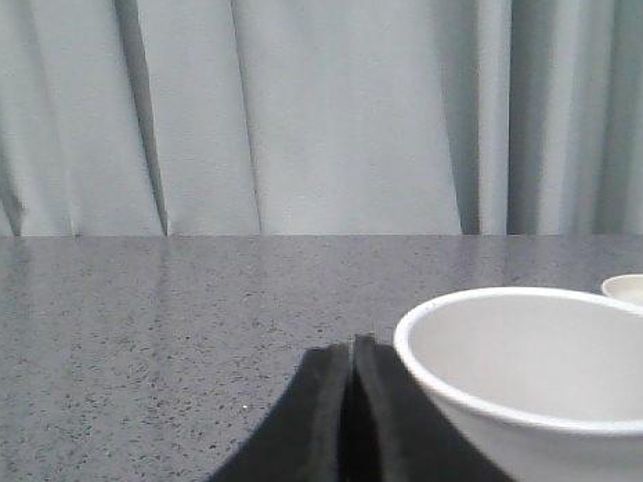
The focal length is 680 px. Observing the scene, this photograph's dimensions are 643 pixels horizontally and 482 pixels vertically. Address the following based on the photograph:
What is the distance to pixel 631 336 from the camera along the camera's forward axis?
22.3 centimetres

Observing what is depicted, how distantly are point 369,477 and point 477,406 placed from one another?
84 mm

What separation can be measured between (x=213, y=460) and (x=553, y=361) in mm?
148

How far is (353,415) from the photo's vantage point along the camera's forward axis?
4.25 inches

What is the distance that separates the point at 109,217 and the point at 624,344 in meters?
0.507

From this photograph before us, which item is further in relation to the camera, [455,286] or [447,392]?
[455,286]

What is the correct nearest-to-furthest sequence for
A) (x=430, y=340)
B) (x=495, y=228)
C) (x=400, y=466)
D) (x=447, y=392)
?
(x=400, y=466)
(x=447, y=392)
(x=430, y=340)
(x=495, y=228)

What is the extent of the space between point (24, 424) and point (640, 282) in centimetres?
39.3

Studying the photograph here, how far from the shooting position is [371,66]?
1.939 ft

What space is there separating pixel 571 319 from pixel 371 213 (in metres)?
0.399

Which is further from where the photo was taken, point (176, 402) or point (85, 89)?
point (85, 89)

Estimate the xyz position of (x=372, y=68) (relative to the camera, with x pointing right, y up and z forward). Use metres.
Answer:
(0.045, 0.151, 0.591)

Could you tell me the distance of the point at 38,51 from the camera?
59.2cm

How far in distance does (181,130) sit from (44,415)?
32.4cm

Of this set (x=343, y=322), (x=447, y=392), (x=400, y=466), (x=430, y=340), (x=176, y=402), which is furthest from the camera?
(x=343, y=322)

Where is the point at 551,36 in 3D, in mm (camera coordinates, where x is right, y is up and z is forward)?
(205, 183, 599)

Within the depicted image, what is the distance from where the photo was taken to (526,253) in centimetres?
57.2

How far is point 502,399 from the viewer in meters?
0.248

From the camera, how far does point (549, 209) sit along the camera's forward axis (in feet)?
2.093

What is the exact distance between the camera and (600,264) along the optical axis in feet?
1.770

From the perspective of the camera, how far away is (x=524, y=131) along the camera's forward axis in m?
0.628

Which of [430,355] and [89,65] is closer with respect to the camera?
[430,355]

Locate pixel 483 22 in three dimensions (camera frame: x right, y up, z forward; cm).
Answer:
(14.0, 19.0, 58.3)
